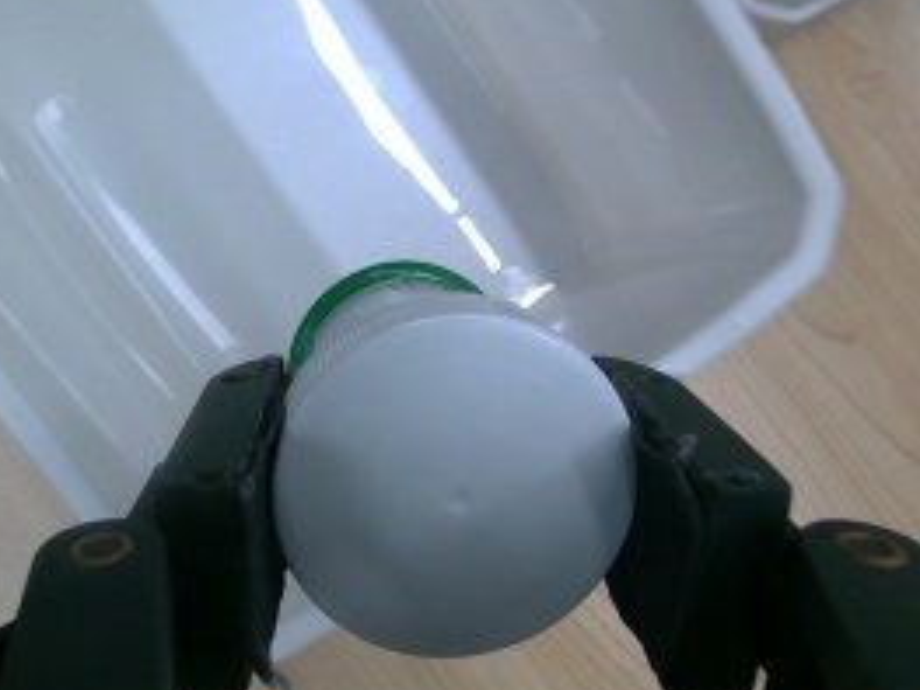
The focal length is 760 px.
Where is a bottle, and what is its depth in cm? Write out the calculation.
Location: (442, 492)
Opposite edges: (282, 440), (634, 499)
Size in pixels = sqrt((634 - 282)**2 + (499 - 440)**2) = 357 px
Physical size ~ 4.1 cm
Distance = focal length * physical size / size in pixels = 760 * 4.1 / 357 = 8.7 cm
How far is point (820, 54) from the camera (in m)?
0.289
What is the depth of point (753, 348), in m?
0.300
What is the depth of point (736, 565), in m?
0.074
